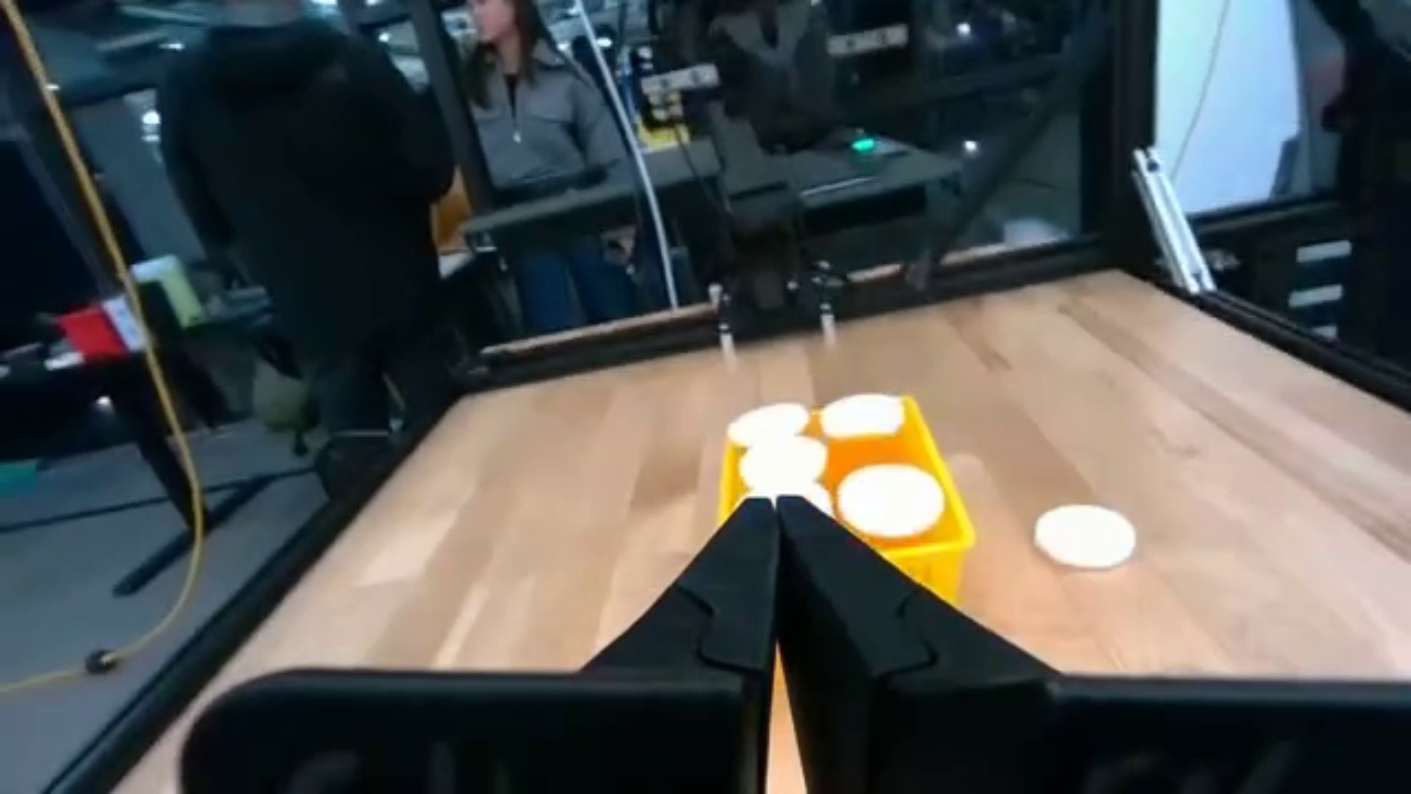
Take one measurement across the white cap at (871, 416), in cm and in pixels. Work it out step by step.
Actual size ≈ 4.3 cm
Opposite edges: (821, 416), (902, 416)
Size in pixels = 902 - 821 = 81 px
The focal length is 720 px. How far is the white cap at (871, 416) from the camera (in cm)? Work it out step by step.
Depth = focal length · actual size / size in pixels = 720 · 4.3 / 81 = 38.2 cm
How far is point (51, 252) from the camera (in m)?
2.129
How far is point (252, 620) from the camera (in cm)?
44.6
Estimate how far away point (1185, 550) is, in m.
0.339
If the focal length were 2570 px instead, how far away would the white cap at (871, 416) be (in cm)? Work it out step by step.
Depth = focal length · actual size / size in pixels = 2570 · 4.3 / 81 = 136.4 cm
